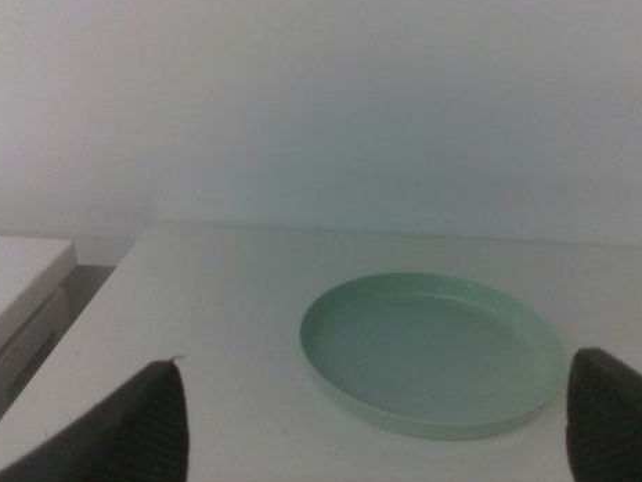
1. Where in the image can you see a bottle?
no bottle visible
2. What's the depth of the point at (64, 301) in this frame?
0.601 m
3. Point to a green bowl, then give the depth in m.
(433, 353), 0.462 m
